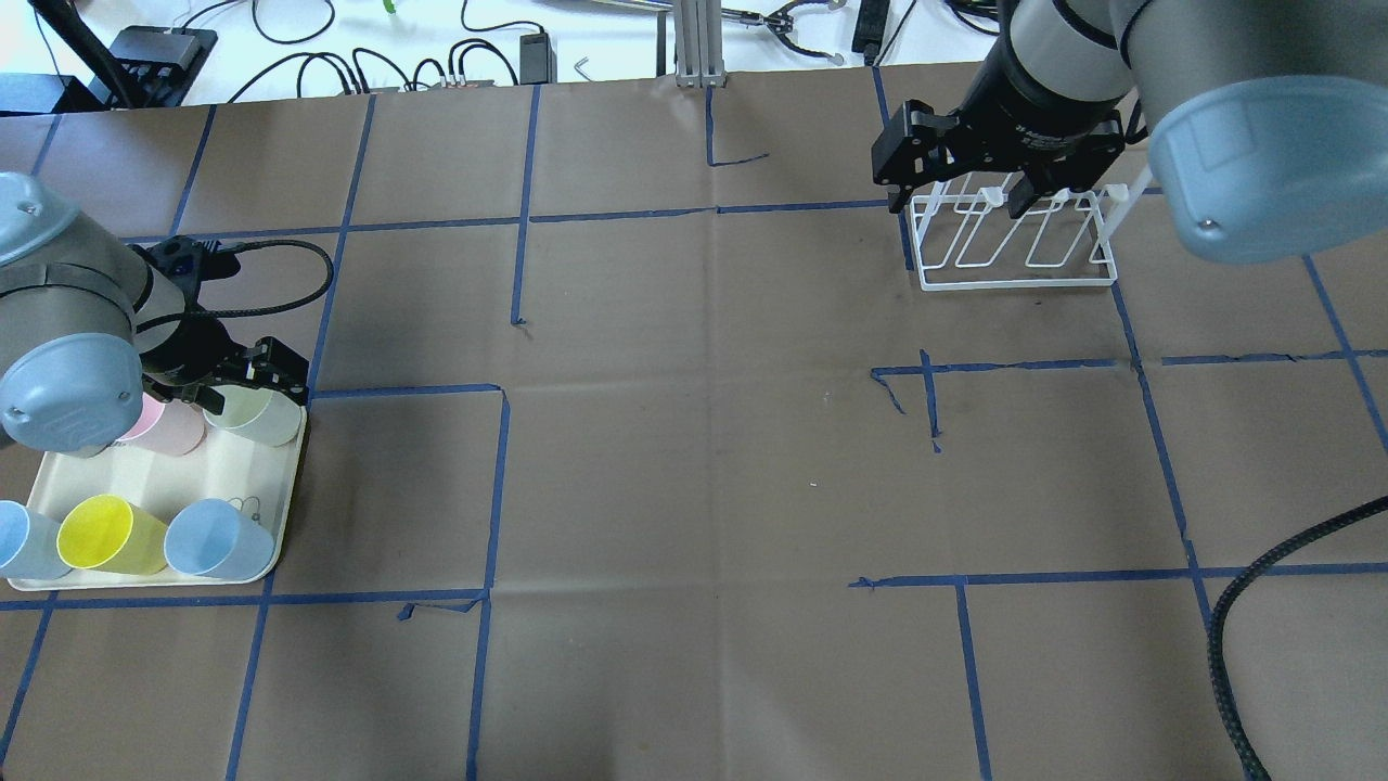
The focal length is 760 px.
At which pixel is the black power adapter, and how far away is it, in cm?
(539, 62), 119.8 cm
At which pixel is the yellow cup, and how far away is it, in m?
(99, 532), 0.801 m
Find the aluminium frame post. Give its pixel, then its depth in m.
(699, 35), 0.993 m
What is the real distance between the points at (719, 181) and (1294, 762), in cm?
86.0
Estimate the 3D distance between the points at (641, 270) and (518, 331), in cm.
16.9
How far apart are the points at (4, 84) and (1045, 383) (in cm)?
157.5
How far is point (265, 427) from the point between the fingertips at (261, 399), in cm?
4.6
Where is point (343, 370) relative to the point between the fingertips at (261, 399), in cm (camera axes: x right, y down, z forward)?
3.3, -3.4, 11.4
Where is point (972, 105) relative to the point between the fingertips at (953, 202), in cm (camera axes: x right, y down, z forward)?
-3.1, -2.6, -12.3
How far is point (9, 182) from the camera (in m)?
0.515
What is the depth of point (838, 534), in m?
0.800
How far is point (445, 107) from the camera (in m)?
1.088
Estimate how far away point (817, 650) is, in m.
0.755
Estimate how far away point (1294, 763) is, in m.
0.692
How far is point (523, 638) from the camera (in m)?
0.774
